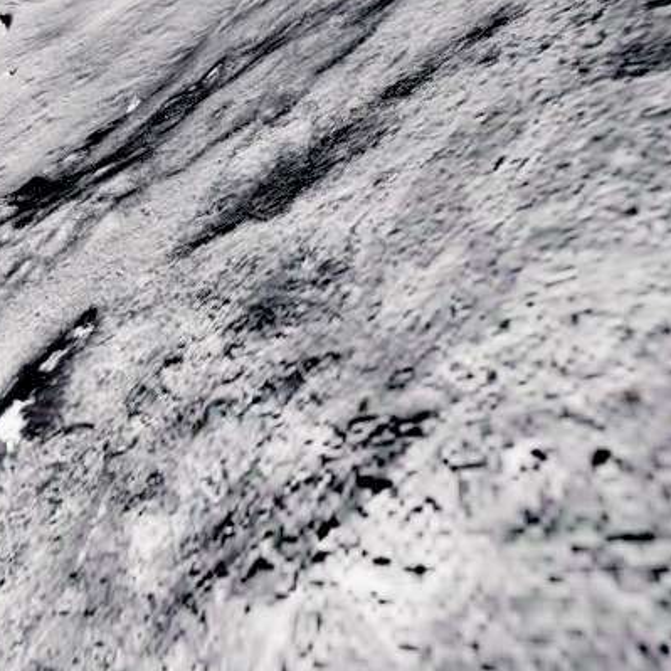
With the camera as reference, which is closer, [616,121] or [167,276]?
[616,121]

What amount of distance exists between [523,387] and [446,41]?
2.01m

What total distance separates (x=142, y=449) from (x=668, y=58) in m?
2.13

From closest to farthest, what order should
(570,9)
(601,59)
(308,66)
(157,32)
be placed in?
(601,59), (570,9), (308,66), (157,32)

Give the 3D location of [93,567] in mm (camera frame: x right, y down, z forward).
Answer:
(-823, 779, 1811)

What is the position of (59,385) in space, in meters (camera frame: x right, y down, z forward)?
(-1.32, 0.24, 2.49)

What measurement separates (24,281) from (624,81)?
3.97 m

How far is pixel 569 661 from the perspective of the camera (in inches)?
37.5

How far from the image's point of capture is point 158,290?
8.68 feet

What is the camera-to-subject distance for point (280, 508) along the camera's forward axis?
1443 millimetres

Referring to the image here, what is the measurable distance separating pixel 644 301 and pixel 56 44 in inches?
2389

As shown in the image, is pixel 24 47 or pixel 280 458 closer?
pixel 280 458

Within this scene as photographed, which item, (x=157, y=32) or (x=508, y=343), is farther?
(x=157, y=32)

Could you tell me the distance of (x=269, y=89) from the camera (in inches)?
145

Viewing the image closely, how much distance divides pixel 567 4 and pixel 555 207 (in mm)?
1203

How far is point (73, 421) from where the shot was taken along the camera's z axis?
235 centimetres

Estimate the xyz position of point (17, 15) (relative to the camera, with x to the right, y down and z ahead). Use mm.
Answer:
(-37603, -37797, 59260)

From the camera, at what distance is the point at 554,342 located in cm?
126

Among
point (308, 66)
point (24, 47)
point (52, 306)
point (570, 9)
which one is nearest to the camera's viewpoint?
point (570, 9)

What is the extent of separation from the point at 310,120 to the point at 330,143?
1.42ft

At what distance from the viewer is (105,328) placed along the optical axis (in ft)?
8.72

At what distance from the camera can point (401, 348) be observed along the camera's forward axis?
150 centimetres

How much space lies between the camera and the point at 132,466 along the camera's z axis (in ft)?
6.46
